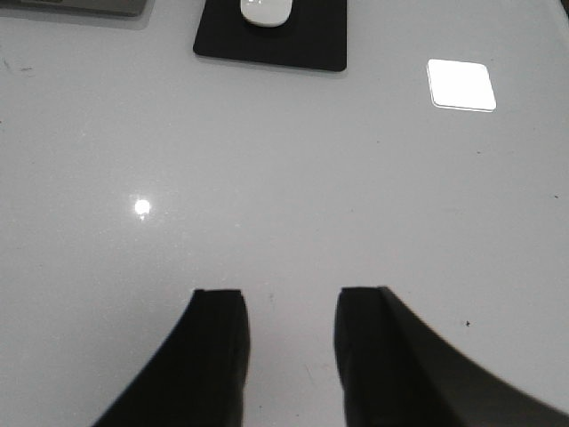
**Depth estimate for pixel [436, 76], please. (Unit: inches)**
roughly 18.6 inches

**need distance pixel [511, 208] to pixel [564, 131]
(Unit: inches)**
roughly 5.0 inches

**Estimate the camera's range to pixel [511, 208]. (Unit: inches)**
roughly 15.4 inches

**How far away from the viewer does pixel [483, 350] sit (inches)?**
roughly 12.8 inches

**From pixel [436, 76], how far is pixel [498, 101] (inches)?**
roughly 2.7 inches

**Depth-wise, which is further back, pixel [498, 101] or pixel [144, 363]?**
pixel [498, 101]

